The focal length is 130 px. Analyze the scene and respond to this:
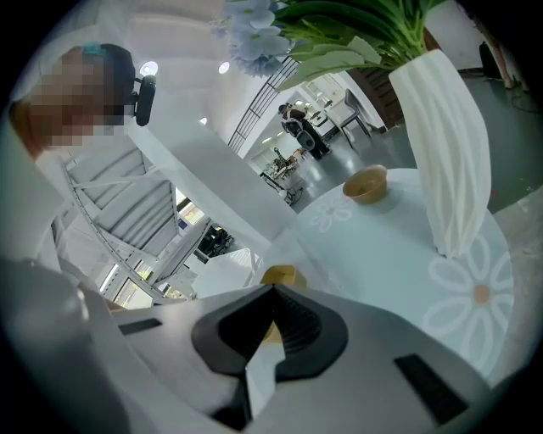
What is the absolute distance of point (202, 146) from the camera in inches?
18.36

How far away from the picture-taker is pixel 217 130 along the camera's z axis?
5.13 meters

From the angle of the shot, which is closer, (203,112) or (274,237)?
(274,237)

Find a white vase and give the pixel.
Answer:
(445, 143)

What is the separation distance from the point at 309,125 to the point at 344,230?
295.6 cm

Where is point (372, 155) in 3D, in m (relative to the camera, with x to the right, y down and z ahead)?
(1.249, -0.791, 1.266)

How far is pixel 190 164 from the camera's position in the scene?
0.42 m

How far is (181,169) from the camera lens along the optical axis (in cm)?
43.0

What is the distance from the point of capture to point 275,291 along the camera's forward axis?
9.6 cm

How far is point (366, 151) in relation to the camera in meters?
1.45

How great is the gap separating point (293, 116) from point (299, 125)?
23.7 cm

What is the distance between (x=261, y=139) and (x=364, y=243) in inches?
242.22

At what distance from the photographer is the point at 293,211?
26.54 inches

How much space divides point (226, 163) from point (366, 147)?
2008mm

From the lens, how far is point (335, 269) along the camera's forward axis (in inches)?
9.05

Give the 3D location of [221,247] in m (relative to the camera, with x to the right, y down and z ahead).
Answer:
(-1.536, 0.868, 3.583)

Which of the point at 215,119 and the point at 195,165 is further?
the point at 215,119

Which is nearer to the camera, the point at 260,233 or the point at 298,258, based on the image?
the point at 298,258
